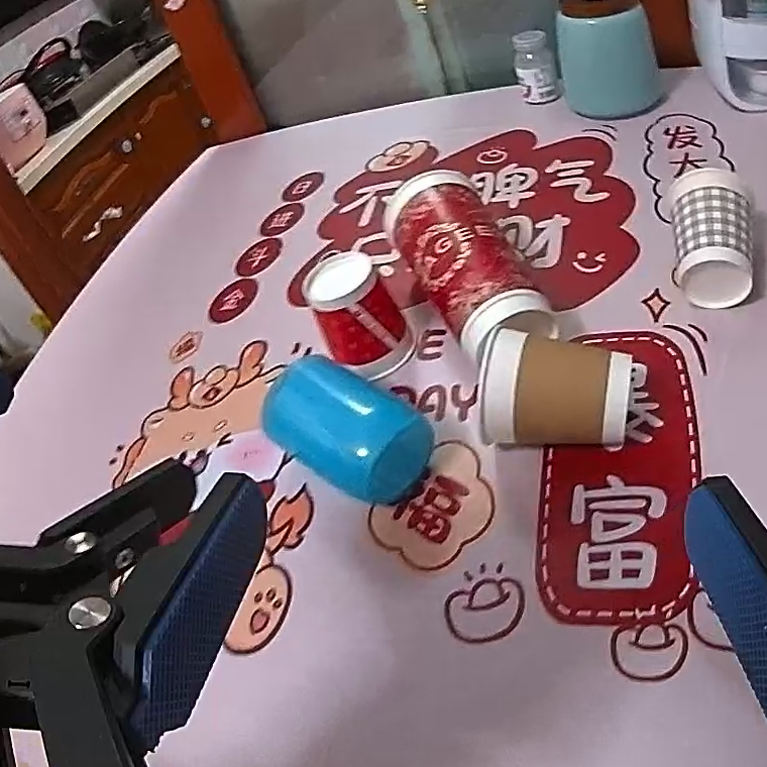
Distance from the tall red patterned cup located at (445, 236) to the small red cup located at (360, 322) in mm? Leave out the unit.
87
Distance from the small bottle located at (535, 63) to the blue cup located at (344, 427) in mm? Leave out the unit.
534
Before the grasp: does the brown paper cup located at (546, 391) fit within a 160 mm grip aperture?
yes
Quick one: is the blue cup located at (344, 427) under 100 mm wide?
yes
Judging by the image, how wide do you think the small red cup located at (360, 322) is in mm? Leave out the unit.
57
Between the blue cup located at (344, 427) and the tall red patterned cup located at (445, 236), which is at greater depth?
tall red patterned cup
